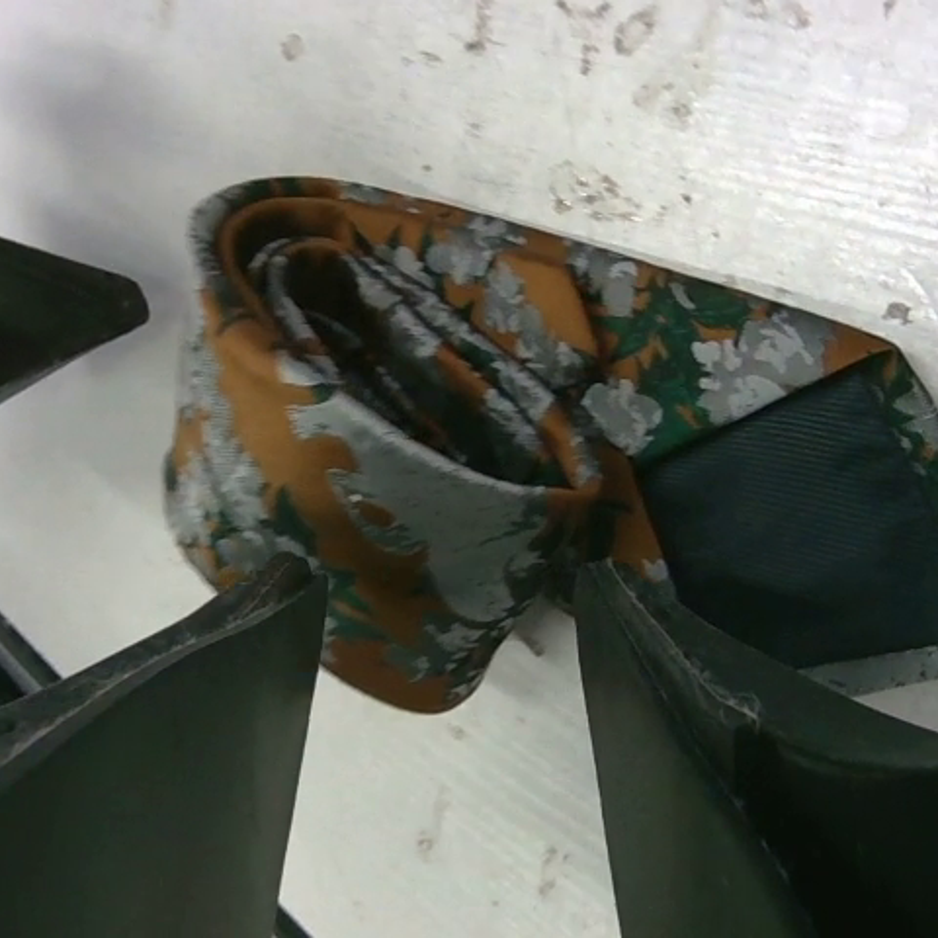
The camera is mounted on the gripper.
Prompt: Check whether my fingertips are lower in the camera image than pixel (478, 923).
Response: no

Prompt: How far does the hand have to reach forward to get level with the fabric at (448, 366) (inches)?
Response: 1.9

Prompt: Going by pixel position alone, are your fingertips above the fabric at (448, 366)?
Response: no

